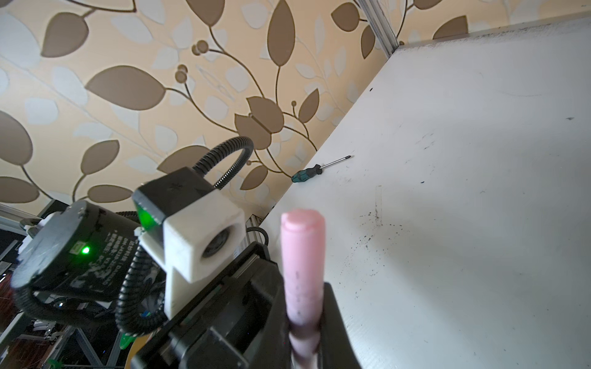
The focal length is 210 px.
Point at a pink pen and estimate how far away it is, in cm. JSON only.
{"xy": [302, 223], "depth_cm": 5.4}
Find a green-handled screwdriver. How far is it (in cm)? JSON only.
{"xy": [304, 174], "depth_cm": 61.2}
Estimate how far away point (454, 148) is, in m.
0.364
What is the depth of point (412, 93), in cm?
50.9
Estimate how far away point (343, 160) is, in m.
0.558
